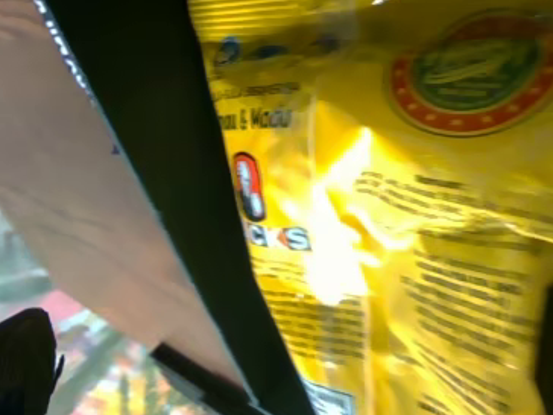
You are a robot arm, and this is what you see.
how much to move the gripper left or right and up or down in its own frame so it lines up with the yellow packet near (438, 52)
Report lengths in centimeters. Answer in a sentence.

The gripper should go 2.7 centimeters to the right and 5.3 centimeters up.

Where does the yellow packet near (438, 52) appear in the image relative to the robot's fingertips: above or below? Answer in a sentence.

The yellow packet near (438, 52) appears above the robot's fingertips in the image.

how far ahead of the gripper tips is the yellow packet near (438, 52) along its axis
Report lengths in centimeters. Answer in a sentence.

I'd say 1.5 centimeters.

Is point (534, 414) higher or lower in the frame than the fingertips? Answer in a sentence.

Point (534, 414) is lower in the frame.

